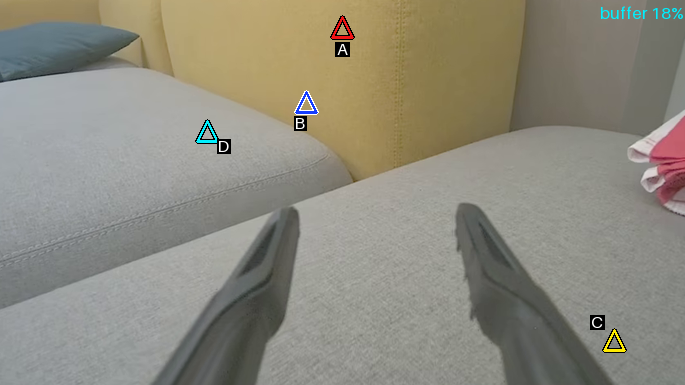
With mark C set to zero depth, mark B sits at 516 mm.
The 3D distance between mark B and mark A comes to 162 mm.
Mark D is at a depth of 599 mm.
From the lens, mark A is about 572 mm away.
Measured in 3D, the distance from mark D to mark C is 555 mm.
